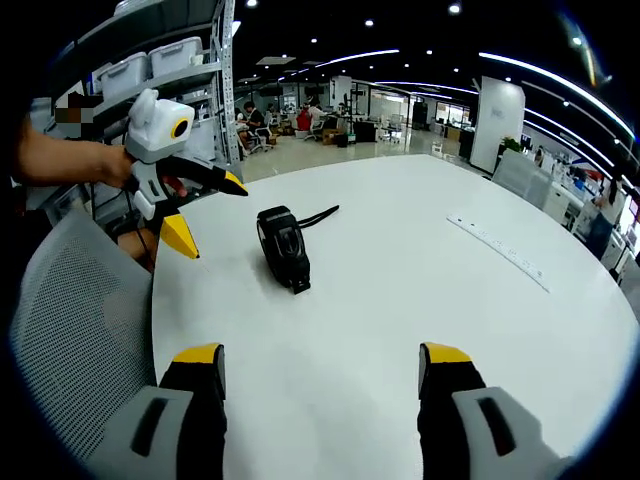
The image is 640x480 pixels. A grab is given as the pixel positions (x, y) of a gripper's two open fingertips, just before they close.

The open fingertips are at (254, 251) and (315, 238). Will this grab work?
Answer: Yes

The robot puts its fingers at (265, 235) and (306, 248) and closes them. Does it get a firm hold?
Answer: No

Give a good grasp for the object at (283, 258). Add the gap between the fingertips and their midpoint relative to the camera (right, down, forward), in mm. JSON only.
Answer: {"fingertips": [[261, 250], [305, 233]], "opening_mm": 61, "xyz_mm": [-48, -7, 257]}

